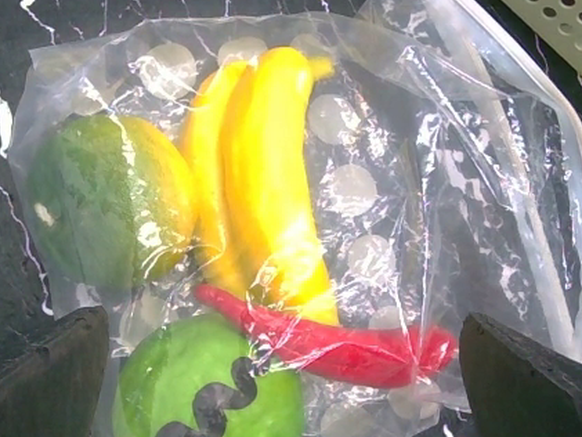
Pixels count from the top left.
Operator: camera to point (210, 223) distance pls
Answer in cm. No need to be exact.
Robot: 25 cm.
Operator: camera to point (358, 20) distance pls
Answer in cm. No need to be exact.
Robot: 35 cm.
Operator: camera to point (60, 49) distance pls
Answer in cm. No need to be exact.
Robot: 27 cm.
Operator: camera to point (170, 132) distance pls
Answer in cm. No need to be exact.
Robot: 26 cm.
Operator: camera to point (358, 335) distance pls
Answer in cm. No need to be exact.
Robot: 26 cm.
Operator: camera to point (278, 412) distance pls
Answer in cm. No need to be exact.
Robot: 23 cm.
